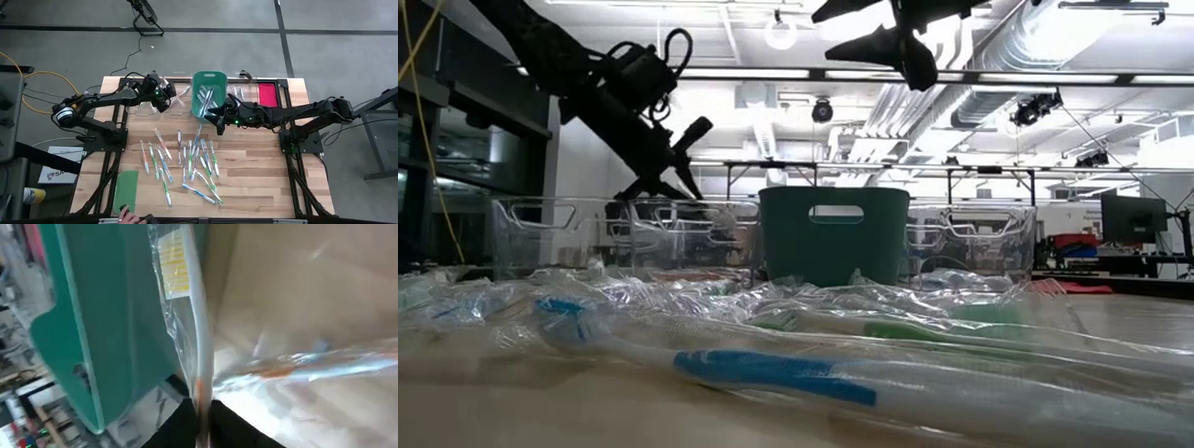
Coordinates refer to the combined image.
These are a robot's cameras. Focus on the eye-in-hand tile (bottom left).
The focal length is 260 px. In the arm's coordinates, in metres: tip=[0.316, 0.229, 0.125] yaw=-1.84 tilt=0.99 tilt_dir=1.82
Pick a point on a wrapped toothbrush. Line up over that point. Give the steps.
Wrapped toothbrush: pixel (199, 394)
Going straight down, the gripper lands at: (336, 328)
Offset right in the image ≈ -0.002 m
Offset up in the image ≈ 0.012 m (measured parallel to the ground, though from here the point appears below the landing spot)
Image right, in the arm's axes = (cos(yaw), sin(yaw)) = (cos(-1.84), sin(-1.84)) = (-0.266, -0.964)
Image up, in the arm's axes = (-sin(yaw), cos(yaw)) = (0.964, -0.266)
Move = offset right × image right + offset up × image up = -0.002 × (-0.266, -0.964) + 0.012 × (0.964, -0.266) = (0.012, -0.001) m
Goal = tip + move = (0.316, 0.229) + (0.012, -0.001) = (0.328, 0.228) m
Distance to move = √(0.012² + (-0.001)²) = 0.012 m
Lined up before moving (within 0.02 m)? 0.012 < 0.02, so yes
